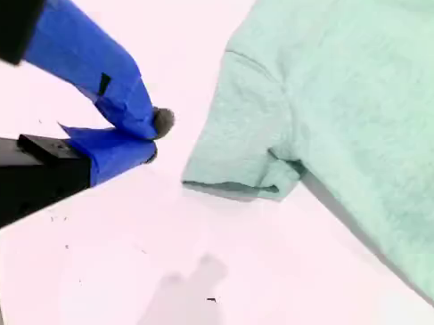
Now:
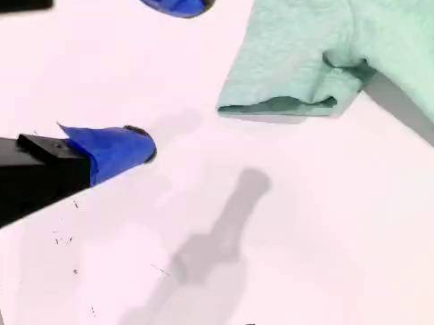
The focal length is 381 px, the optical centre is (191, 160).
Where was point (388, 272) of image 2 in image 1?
[318, 259]
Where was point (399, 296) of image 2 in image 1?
[323, 277]
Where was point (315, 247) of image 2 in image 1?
[268, 237]
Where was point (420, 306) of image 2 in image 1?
[336, 285]
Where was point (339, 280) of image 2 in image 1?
[282, 264]
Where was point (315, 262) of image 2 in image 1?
[266, 248]
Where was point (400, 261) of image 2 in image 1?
[327, 251]
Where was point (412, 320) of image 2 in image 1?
[329, 295]
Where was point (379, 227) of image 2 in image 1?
[316, 225]
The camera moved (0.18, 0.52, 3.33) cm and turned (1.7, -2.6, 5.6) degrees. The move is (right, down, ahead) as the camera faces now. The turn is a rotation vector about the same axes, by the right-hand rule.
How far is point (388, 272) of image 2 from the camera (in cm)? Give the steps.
In image 1: (318, 259)
Lens distortion: too large to triangulate
Depth ≈ 12.6 cm
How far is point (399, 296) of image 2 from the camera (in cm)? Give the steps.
In image 1: (323, 277)
Lens distortion: too large to triangulate
Depth ≈ 12.2 cm
